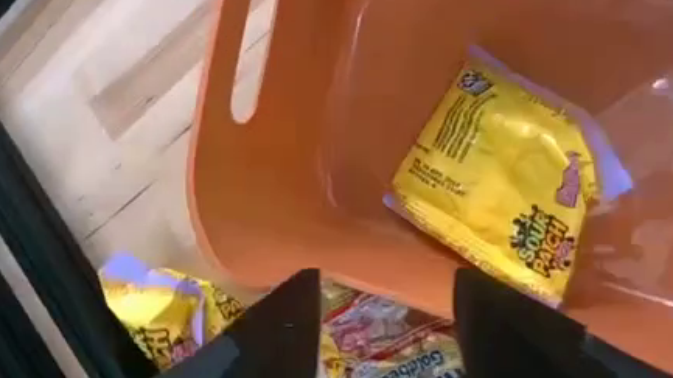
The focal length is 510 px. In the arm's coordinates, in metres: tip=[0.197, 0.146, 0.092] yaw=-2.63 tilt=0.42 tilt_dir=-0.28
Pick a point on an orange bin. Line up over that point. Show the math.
Orange bin: pixel (667, 16)
Where the gripper would land: (444, 243)
Gap right in the picture: about 0.075 m
Gap up in the picture: about 0.081 m
Picture right, in the arm's axes = (cos(yaw), sin(yaw)) = (cos(-2.63), sin(-2.63)) = (-0.872, -0.490)
Picture up, in the arm's axes = (-sin(yaw), cos(yaw)) = (0.490, -0.872)
Move = gap right * picture right + gap up * picture up = 0.075 * (-0.872, -0.490) + 0.081 * (0.490, -0.872) = (-0.026, -0.107) m
New position = tip + move = (0.197, 0.146) + (-0.026, -0.107) = (0.171, 0.039) m
Length of the move = sqrt((-0.026)^2 + (-0.107)^2) = 0.110 m
Lined up before the move (within 0.02 m)? 0.110 >= 0.02, so no
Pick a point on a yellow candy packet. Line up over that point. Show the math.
Yellow candy packet: pixel (392, 358)
Where the gripper would land: (444, 243)
Gap right in the picture: about -0.022 m
Gap up in the picture: about -0.050 m
Picture right, in the arm's axes = (cos(yaw), sin(yaw)) = (cos(-2.63), sin(-2.63)) = (-0.872, -0.490)
Picture up, in the arm's axes = (-sin(yaw), cos(yaw)) = (0.490, -0.872)
Move = gap right * picture right + gap up * picture up = -0.022 * (-0.872, -0.490) + (-0.050) * (0.490, -0.872) = (-0.005, 0.054) m
New position = tip + move = (0.197, 0.146) + (-0.005, 0.054) = (0.192, 0.200) m
Length of the move = sqrt((-0.005)^2 + 0.054^2) = 0.054 m
Lined up before the move (within 0.02 m)? 0.054 >= 0.02, so no
